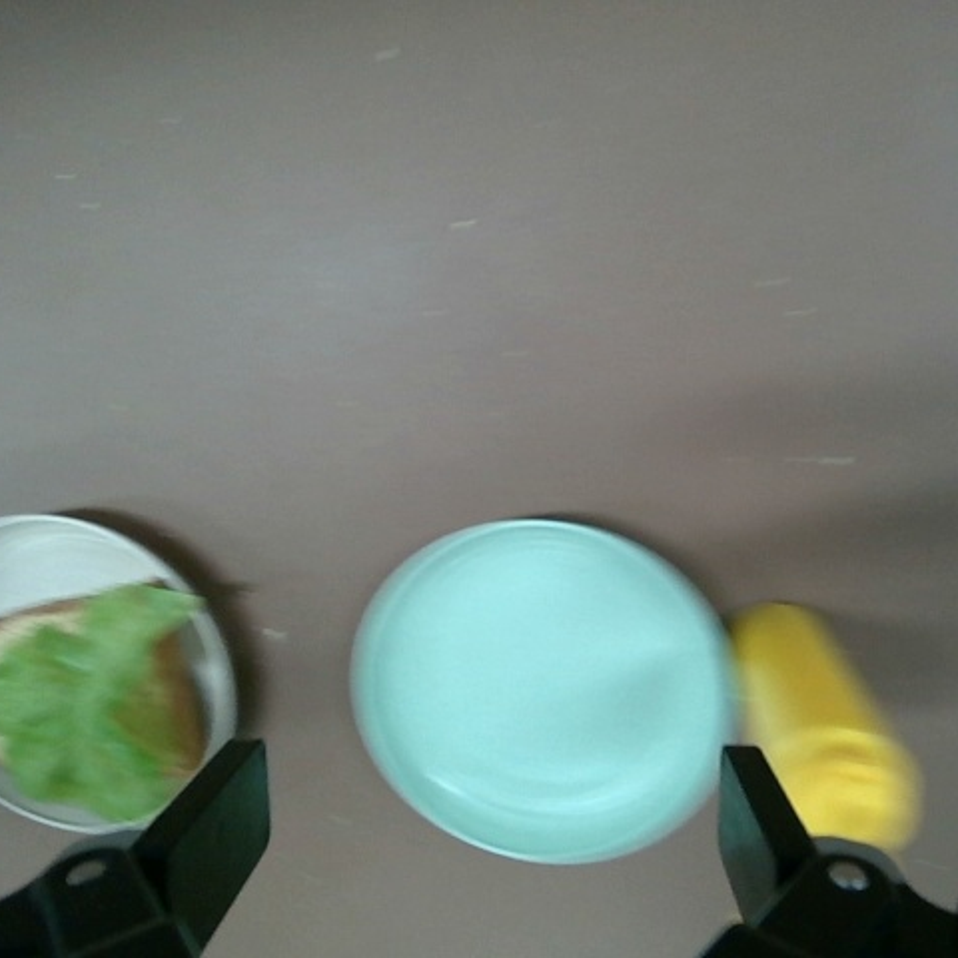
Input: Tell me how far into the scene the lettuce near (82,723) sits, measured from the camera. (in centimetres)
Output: 44.7 cm
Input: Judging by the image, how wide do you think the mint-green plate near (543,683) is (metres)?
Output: 0.206 m
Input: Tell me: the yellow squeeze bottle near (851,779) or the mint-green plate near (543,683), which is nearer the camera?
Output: the yellow squeeze bottle
